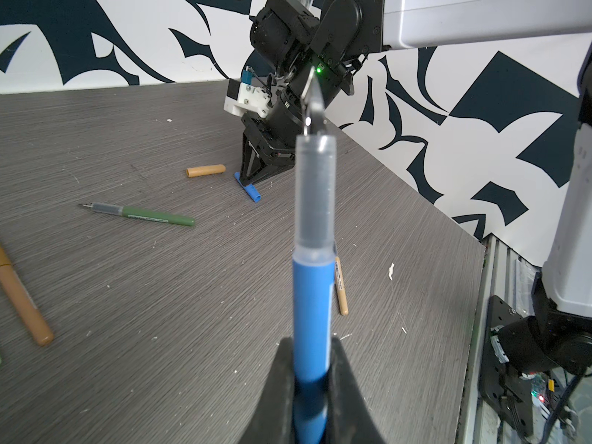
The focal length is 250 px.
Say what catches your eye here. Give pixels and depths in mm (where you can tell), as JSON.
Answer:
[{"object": "bench", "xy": [136, 115], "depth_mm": 430}, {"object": "blue pen", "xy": [311, 307]}]

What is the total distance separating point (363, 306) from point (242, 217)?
0.212m

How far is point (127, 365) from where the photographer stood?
0.762 ft

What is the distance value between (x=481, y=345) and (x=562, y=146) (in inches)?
15.85

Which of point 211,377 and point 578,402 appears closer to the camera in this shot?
point 211,377

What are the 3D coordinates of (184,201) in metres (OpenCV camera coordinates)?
(-0.156, -0.028, 0.355)

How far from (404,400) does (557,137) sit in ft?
1.786

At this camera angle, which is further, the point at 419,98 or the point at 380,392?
the point at 419,98

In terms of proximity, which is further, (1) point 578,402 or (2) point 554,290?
(1) point 578,402

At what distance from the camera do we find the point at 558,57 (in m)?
0.410

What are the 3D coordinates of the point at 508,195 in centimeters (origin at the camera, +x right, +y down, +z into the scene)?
(48.9, -5.6, 54.3)

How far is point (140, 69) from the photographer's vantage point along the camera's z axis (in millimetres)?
499

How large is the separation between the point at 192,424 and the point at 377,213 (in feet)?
1.359

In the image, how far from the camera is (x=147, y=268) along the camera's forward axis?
11.27 inches

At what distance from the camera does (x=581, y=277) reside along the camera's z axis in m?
0.262

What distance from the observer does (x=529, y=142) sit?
18.97 inches

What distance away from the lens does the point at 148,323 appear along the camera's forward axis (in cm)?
25.6

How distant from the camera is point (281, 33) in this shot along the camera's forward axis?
28.1 cm
